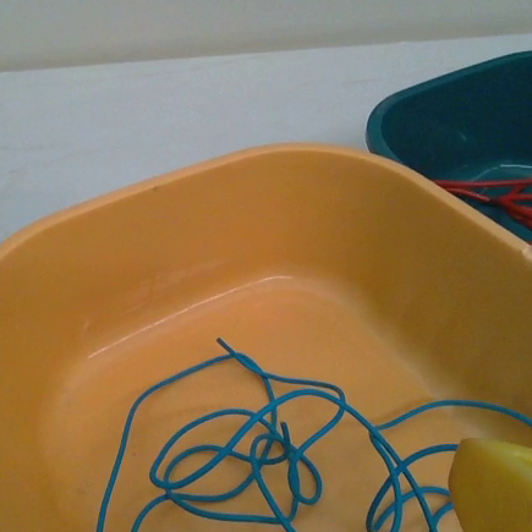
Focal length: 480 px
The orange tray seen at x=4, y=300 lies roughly 8.5 cm from the fingertips.
